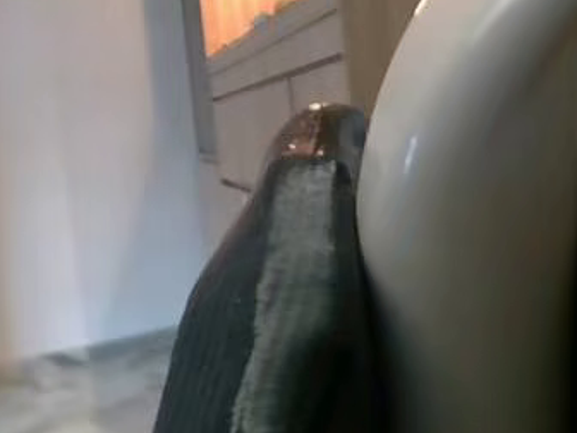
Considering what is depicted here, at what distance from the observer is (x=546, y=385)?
0.217 feet

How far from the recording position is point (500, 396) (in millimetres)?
65

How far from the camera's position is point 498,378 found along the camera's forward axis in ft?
0.21

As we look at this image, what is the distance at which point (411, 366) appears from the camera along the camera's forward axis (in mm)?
65

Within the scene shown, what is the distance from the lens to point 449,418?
0.219 ft

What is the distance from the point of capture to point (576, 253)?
6.3 centimetres

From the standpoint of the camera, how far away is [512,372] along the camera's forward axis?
6.5 cm
